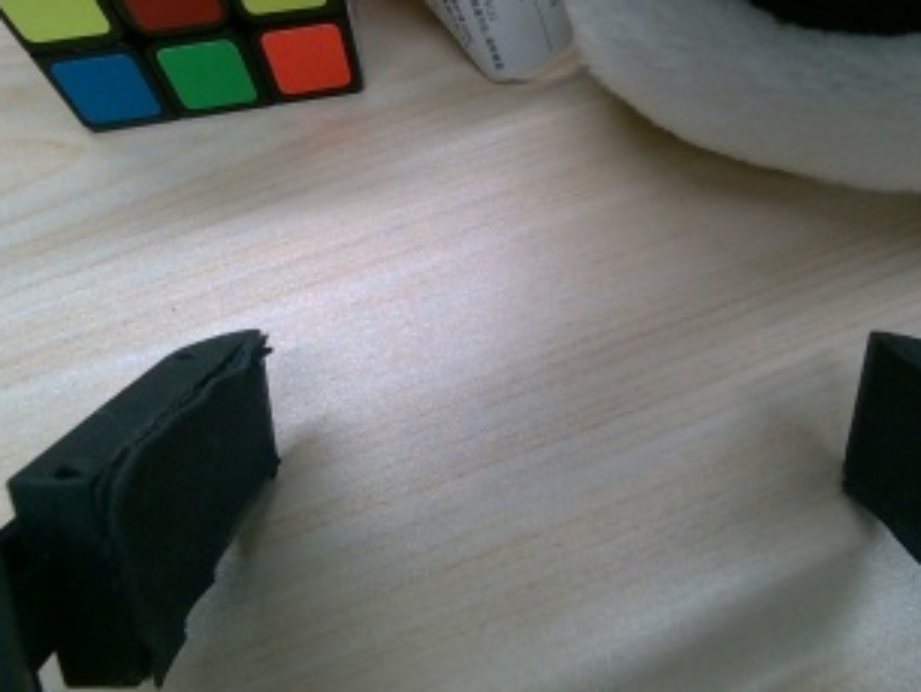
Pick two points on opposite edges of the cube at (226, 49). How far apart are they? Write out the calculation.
Physical span ≈ 5.6 cm
Edge pixels: (25, 49), (354, 49)
Apparent span = 354 - 25 = 329 px
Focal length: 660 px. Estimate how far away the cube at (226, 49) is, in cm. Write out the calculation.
Depth = focal length × physical span / apparent span = 660 × 5.6 / 329 = 11.2 cm
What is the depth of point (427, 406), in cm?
10.5
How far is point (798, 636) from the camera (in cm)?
8.9
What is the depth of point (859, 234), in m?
0.119
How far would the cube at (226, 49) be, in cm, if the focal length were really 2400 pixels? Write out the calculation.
Depth = focal length × physical span / apparent span = 2400 × 5.6 / 329 = 40.9 cm
